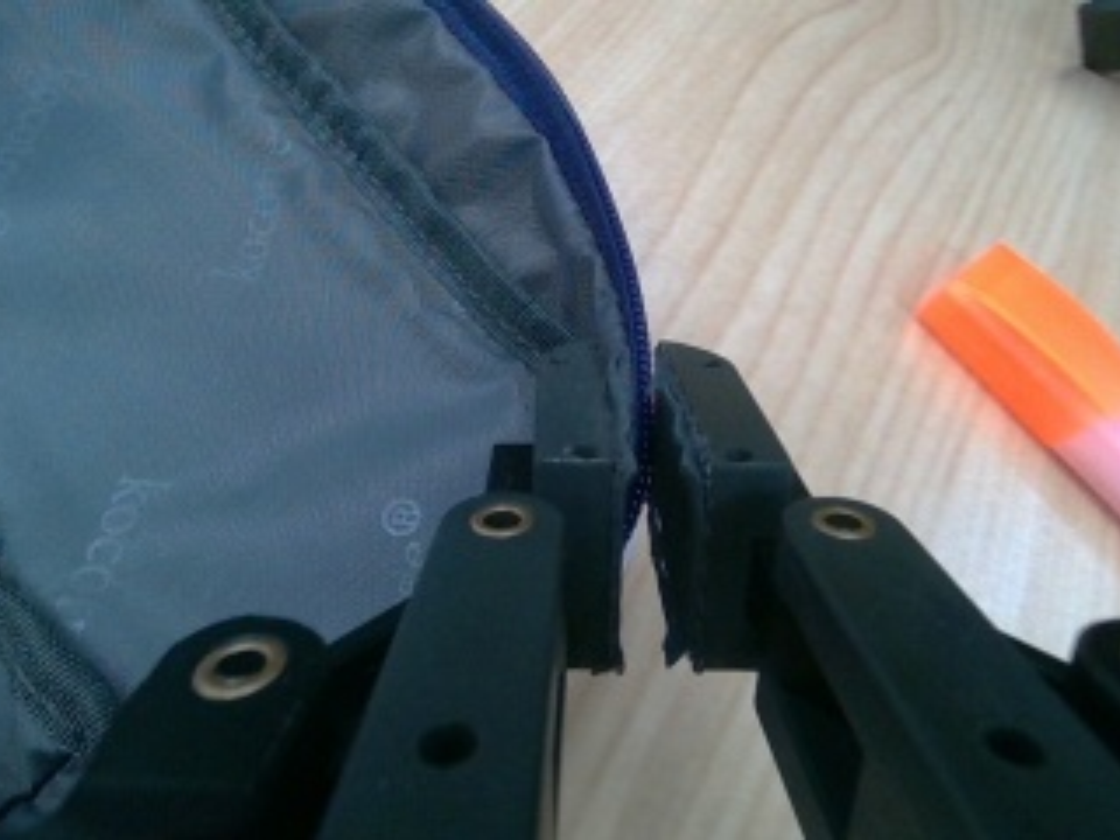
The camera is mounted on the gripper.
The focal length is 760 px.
Operator: I need the actual distance from the orange cap @ [1037, 341] to the case @ [190, 264], not the on-screen one. (in millimeters) No need to be exact. Leave out the unit.
Robot: 161
Operator: Width of the orange cap @ [1037, 341] please. (in millimeters) No need to be exact. Leave out the unit.
Robot: 24
Operator: How long is the orange cap @ [1037, 341] from one end to the other? (in millimeters) No need to be exact. Leave out the unit.
Robot: 39
Operator: Between the orange cap @ [1037, 341] and the case @ [190, 264], which is nearer the lens?
Robot: case
